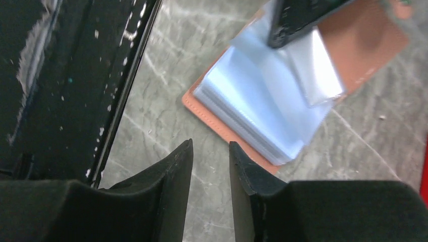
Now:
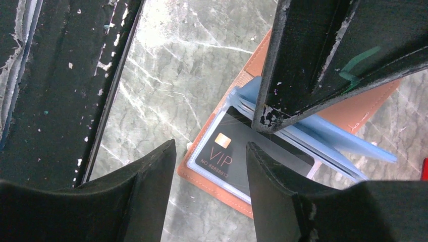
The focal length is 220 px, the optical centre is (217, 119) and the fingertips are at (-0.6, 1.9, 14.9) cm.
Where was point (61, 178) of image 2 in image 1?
[82, 148]
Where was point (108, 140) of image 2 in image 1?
[131, 109]
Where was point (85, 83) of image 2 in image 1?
[110, 52]
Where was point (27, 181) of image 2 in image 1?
[48, 150]
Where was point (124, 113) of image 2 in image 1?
[148, 83]
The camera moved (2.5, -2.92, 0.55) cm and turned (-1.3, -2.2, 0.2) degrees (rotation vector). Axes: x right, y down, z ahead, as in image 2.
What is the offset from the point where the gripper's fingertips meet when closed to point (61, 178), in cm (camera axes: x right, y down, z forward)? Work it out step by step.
Same point in image 1: (82, 148)
Lens distortion: small
With the camera's turn undone = (82, 148) rotated by (1.3, 2.2, -0.2) degrees = (94, 143)
Parallax in y = 143 - 178 = -35 px
Pixels from centre = 143 - 119 = 24 px
Depth = (focal length × move down - pixels from centre × move ahead) / parallax = (220 × (-2.92) - 24 × 0.55) / (-35) = (-642.4 - 13.2) / (-35) = -655.6 / (-35) = 18.7 cm
Right of the camera ≈ -13.5 cm
Down from the camera ≈ 5.1 cm
Offset = (right, down, depth) - fingertips = (-13.5, 5.1, 18.7) - (-0.6, 1.9, 14.9) = (-12.9, 3.2, 3.8) cm
Between the fingers? no
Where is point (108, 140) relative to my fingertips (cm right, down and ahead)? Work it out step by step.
Same point in image 1: (131, 109)
Lens distortion: small
With the camera's turn undone = (131, 109) rotated by (1.3, 2.2, -0.2) degrees = (140, 104)
Parallax in y = 104 - 140 = -36 px
Pixels from centre = 104 - 119 = -15 px
Depth = (focal length × move down - pixels from centre × move ahead) / parallax = (220 × (-2.92) - (-15) × 0.55) / (-36) = (-642.4 - (-8.25)) / (-36) = -634.15 / (-36) = 17.6 cm
Right of the camera ≈ -8.9 cm
Down from the camera ≈ 1.7 cm
Offset = (right, down, depth) - fingertips = (-8.9, 1.7, 17.6) - (-0.6, 1.9, 14.9) = (-8.3, -0.2, 2.7) cm
Between the fingers? no
